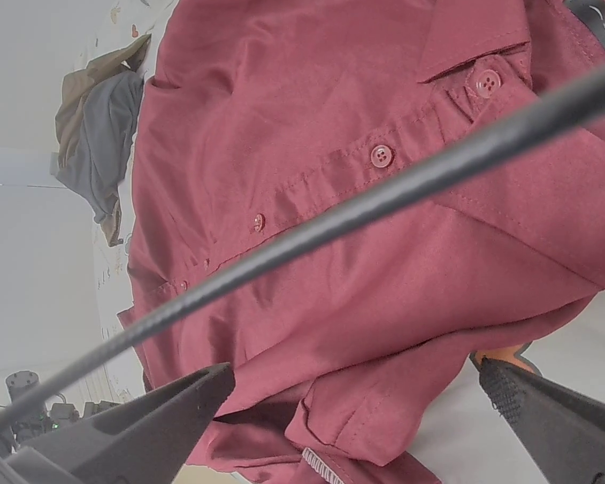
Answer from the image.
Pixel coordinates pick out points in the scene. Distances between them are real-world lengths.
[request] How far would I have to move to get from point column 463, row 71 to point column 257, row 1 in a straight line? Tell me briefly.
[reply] roughly 5.7 in
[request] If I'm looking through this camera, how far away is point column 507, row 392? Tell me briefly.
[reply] Depth: 2.5 in.
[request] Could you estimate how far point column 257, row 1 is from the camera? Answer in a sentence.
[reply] It's roughly 5.8 in from the lens.
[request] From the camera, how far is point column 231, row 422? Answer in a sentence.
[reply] Its depth is about 6.8 in.
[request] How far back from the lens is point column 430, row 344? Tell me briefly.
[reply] 3.5 in.
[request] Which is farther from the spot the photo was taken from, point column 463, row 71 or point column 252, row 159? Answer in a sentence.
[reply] Point column 252, row 159 lies farther out.
